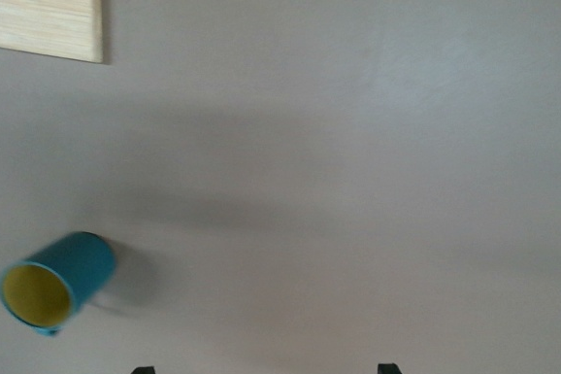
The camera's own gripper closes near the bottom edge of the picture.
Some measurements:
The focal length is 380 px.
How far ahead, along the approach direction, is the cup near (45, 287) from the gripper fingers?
0.277 m

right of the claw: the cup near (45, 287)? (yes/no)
no

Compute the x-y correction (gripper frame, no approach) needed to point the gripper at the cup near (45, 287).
left by 0.279 m, down by 0.034 m

